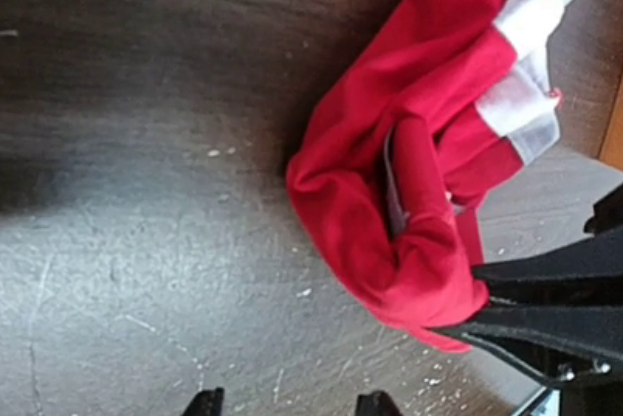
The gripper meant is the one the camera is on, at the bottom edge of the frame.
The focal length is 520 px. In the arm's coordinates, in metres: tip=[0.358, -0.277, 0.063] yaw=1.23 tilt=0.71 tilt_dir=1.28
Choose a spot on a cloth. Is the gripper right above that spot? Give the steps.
Cloth: at (447, 103)
Spot straight below the gripper: (161, 280)
Offset right in the image ≈ 0.078 m
Offset up in the image ≈ 0.039 m
Image right, in the arm's axes = (cos(yaw), sin(yaw)) = (cos(1.23), sin(1.23)) = (0.334, 0.942)
Image up, in the arm's axes = (-sin(yaw), cos(yaw)) = (-0.942, 0.334)
Move = offset right × image right + offset up × image up = 0.078 × (0.334, 0.942) + 0.039 × (-0.942, 0.334) = (-0.011, 0.087) m
New position = tip + move = (0.358, -0.277) + (-0.011, 0.087) = (0.347, -0.190) m
Distance to move = √((-0.011)² + 0.087²) = 0.088 m
Lined up (within 0.02 m)? 0.088 ≥ 0.02, so no
